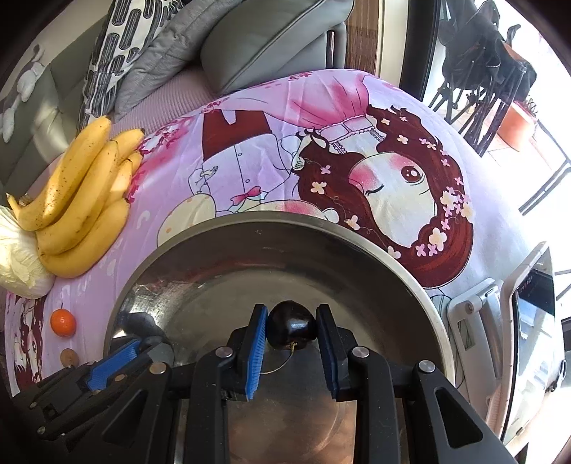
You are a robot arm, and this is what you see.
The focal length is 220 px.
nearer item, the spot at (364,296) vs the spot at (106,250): the spot at (364,296)
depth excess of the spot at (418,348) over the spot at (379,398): 1.9 inches
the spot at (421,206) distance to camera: 6.0 inches
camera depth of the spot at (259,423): 4.2 inches
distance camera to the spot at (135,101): 13.5 inches
